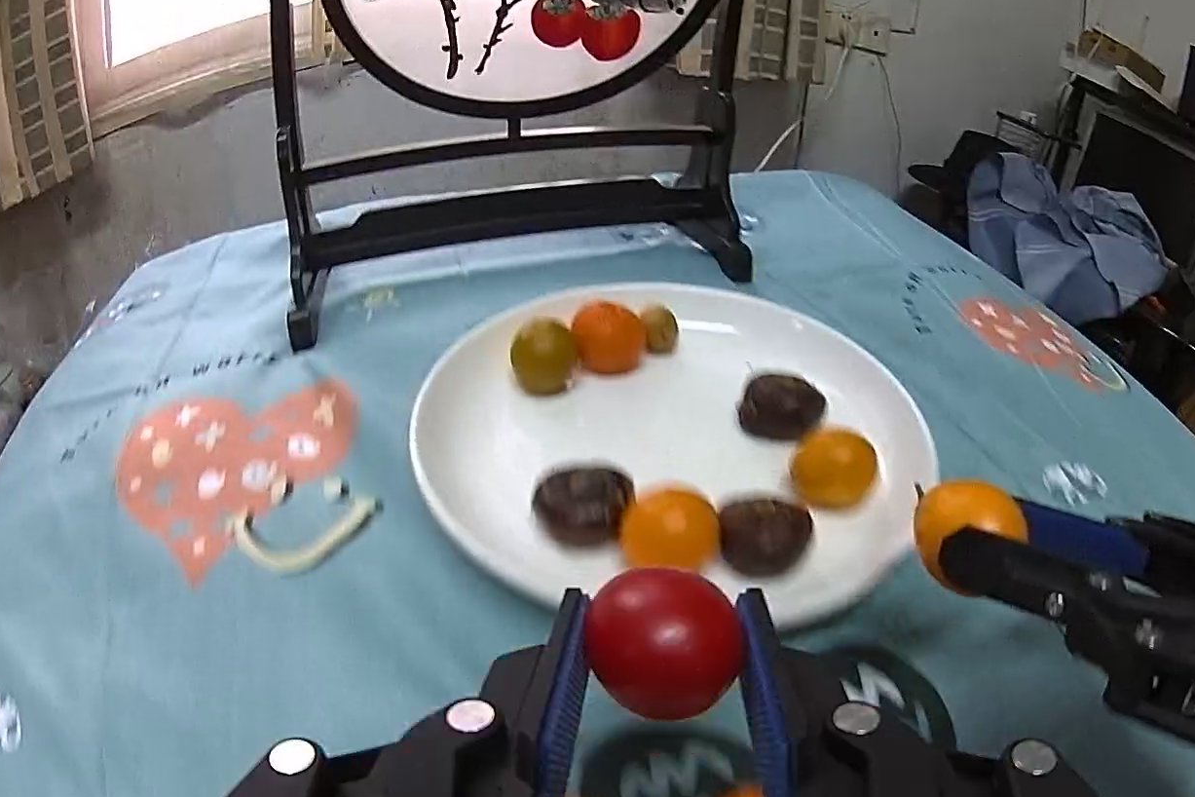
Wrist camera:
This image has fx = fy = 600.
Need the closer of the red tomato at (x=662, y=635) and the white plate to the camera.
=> the red tomato
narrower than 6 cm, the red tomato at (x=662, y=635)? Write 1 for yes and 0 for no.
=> 1
